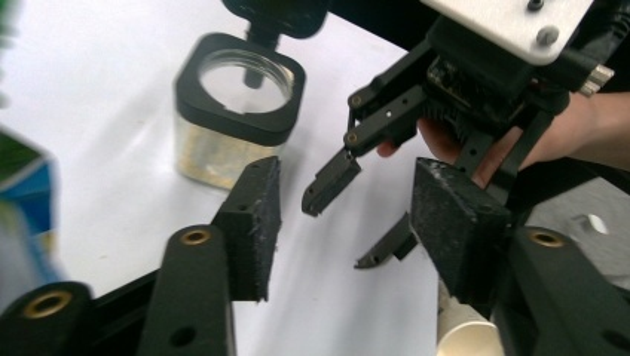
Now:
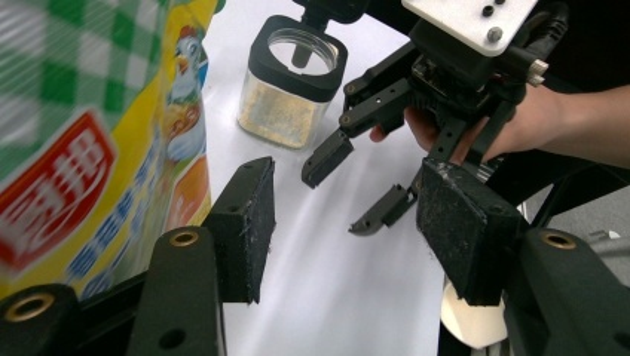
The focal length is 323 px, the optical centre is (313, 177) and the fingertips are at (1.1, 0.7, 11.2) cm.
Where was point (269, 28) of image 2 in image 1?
[201, 53]
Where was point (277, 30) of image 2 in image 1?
[212, 53]
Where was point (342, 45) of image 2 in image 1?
[298, 66]
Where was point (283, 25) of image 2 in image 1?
[220, 46]
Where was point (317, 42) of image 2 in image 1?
[267, 64]
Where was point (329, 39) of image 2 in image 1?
[281, 60]
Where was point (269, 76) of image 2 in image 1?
[203, 119]
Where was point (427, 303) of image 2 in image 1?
out of view
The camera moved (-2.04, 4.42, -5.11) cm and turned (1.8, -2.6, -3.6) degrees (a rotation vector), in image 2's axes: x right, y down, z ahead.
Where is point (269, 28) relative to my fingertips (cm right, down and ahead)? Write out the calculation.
Match in image 1: (201, 53)
Lens distortion: small
Without the rotation = (201, 53) rotated by (-1.8, 2.6, 3.6) degrees = (226, 60)
Disparity in x = 226 - 269 = -43 px
Pixels from centre = 226 - 313 = -87 px
Depth = (focal length × move right - pixels from centre × move ahead) / disparity = (323 × (-2.04) - (-87) × (-5.11)) / (-43) = (-658.92 - 444.57) / (-43) = -1103.49 / (-43) = 25.7 cm
Right of the camera = (x - centre x) × depth / focal length = (269 - 313) × 25.7 / 323 = -3.5 cm
Down from the camera = (y - centre y) × depth / focal length = (28 - 177) × 25.7 / 323 = -11.9 cm
From the fingertips = (right, down, depth) - fingertips = (-3.5, -11.9, 25.7) - (1.1, 0.7, 11.2) = (-4.6, -12.6, 14.5) cm
Between the fingers? no
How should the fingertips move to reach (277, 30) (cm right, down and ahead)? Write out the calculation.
Match in image 1: (212, 53)
Lens distortion: small
Without the rotation = (212, 53) rotated by (-1.8, 2.6, 3.6) degrees = (236, 60)
Disparity in x = 236 - 277 = -41 px
Pixels from centre = 236 - 313 = -77 px
Depth = (focal length × move right - pixels from centre × move ahead) / disparity = (323 × (-2.04) - (-77) × (-5.11)) / (-41) = (-658.92 - 393.47) / (-41) = -1052.39 / (-41) = 25.7 cm
Right of the camera ≈ -2.9 cm
Down from the camera ≈ -11.8 cm
From the fingertips = (right, down, depth) - fingertips = (-2.9, -11.8, 25.7) - (1.1, 0.7, 11.2) = (-4.0, -12.5, 14.5) cm
Between the fingers? no
